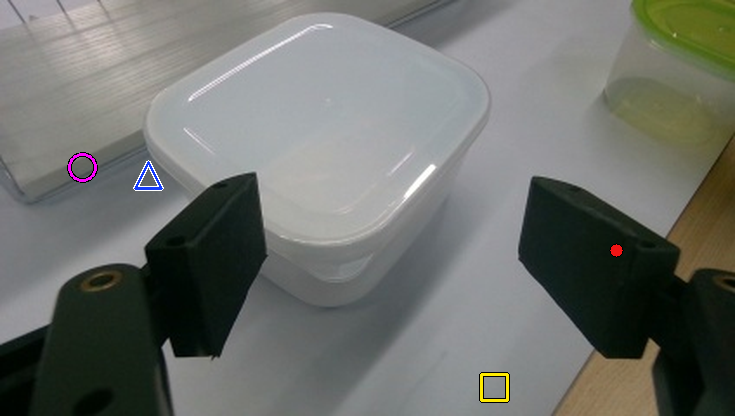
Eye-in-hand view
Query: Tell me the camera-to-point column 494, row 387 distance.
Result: Roughly 6.0 inches
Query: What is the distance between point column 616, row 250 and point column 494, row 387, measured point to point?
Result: Roughly 3.9 inches
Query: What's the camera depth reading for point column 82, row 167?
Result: Roughly 7.6 inches
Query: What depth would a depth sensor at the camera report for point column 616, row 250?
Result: Roughly 3.0 inches
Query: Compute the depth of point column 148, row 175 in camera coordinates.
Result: Roughly 8.1 inches
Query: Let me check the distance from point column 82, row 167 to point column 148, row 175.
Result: Roughly 1.2 inches
